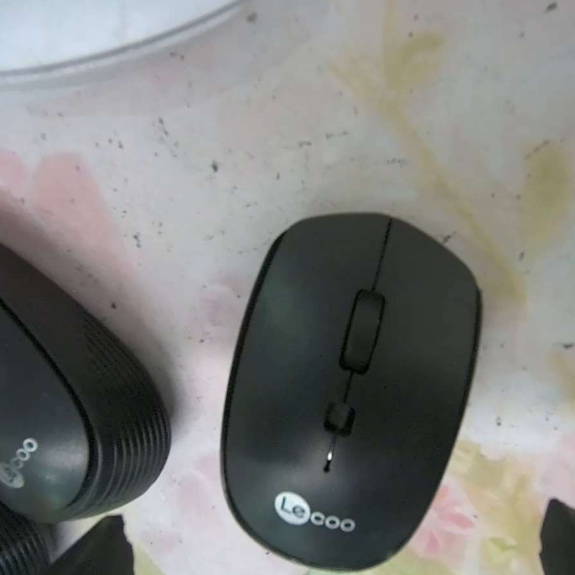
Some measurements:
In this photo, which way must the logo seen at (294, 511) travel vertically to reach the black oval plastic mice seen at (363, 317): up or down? Up
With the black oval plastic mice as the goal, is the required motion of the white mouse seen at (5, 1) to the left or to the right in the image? Right
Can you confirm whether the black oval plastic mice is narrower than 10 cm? Yes
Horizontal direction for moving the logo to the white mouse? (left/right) Left
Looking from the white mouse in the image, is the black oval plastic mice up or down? Down
